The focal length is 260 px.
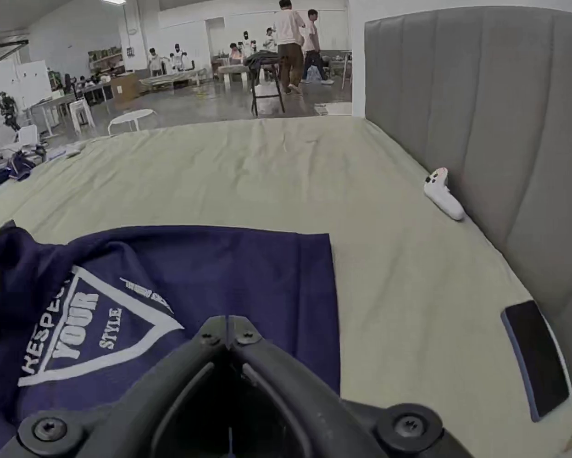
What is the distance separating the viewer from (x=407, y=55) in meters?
0.556

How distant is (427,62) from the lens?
0.480 meters

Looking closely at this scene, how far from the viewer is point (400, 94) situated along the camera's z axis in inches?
25.71

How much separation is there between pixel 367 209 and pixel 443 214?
0.512 feet

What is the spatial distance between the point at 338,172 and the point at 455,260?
1.042 ft

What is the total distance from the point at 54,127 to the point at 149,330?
6960 mm

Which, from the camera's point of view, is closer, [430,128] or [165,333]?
[165,333]

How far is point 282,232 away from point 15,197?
859 millimetres

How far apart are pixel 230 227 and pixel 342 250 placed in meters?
0.174

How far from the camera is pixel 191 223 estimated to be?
0.431m

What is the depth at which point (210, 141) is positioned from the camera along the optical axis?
0.765 meters

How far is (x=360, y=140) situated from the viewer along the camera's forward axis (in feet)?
2.460

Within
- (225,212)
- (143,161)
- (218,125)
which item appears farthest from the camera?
(218,125)

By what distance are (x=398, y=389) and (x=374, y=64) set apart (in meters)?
0.940

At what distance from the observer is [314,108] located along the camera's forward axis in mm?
3213

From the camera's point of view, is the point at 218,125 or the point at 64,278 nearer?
the point at 64,278

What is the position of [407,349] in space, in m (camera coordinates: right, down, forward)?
(0.139, 0.132, 0.257)

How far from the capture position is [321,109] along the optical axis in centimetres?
304.9

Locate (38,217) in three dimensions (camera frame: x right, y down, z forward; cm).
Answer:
(-58.4, -1.2, 42.7)

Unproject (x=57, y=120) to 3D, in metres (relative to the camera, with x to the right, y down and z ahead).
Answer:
(-5.458, -2.618, 4.222)

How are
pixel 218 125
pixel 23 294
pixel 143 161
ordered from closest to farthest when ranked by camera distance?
pixel 23 294
pixel 143 161
pixel 218 125

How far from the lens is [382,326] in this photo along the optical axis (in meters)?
0.281
